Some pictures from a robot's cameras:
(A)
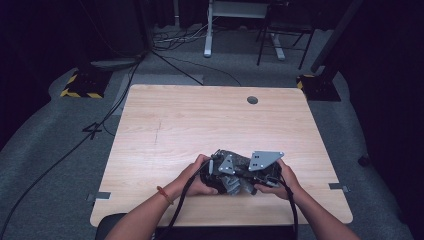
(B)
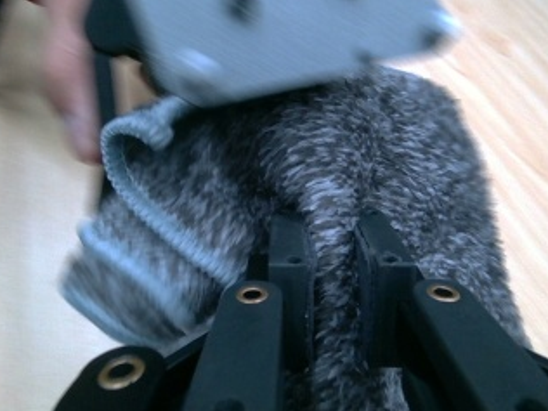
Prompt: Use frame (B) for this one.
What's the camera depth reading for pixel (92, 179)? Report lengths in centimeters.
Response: 21.9 cm

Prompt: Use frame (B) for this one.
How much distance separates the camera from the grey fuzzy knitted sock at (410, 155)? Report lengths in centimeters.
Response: 11.2 cm

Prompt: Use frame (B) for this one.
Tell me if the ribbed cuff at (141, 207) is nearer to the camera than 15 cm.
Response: Yes

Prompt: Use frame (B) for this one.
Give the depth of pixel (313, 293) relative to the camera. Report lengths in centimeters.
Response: 8.0 cm

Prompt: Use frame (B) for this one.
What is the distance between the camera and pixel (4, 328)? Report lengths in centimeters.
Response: 17.4 cm

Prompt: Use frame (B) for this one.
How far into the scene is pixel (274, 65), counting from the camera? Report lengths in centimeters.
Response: 7.7 cm

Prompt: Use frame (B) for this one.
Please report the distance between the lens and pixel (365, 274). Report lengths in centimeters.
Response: 7.9 cm

